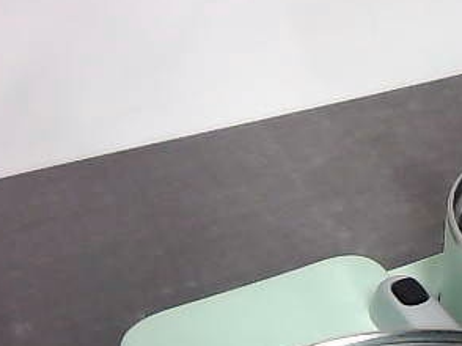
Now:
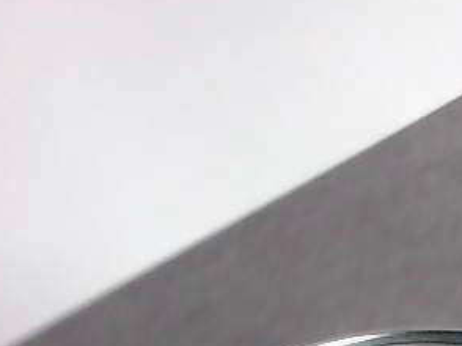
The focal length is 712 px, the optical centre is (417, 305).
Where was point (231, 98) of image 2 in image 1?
out of view
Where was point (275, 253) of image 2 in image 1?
[451, 113]
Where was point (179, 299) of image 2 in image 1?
[368, 127]
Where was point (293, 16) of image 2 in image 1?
out of view
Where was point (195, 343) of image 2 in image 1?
[376, 159]
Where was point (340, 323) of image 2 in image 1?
out of view
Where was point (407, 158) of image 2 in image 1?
out of view
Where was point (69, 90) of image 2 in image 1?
out of view
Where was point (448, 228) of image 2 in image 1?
out of view
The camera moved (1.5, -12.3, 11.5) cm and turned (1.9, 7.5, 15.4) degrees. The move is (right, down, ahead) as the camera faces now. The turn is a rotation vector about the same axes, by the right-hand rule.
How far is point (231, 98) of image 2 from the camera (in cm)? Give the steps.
Match in image 1: out of view, so can't triangulate
Estimated depth ≈ 63.8 cm
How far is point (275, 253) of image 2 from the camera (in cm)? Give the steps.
Match in image 1: (451, 113)
Lens distortion: small
With the camera's turn undone = (451, 113) rotated by (-1.9, -7.5, -15.4) degrees = (310, 147)
Disparity in y = 147 − 253 = -106 px
Pixels from centre = 147 − 305 = -158 px
Depth = (focal length × move down − pixels from centre × move ahead) ÷ disparity = (712 × (-12.3) − (-158) × 11.5) ÷ (-106) = (-8757.6 − (-1817)) ÷ (-106) = -6940.6 ÷ (-106) = 65.5 cm
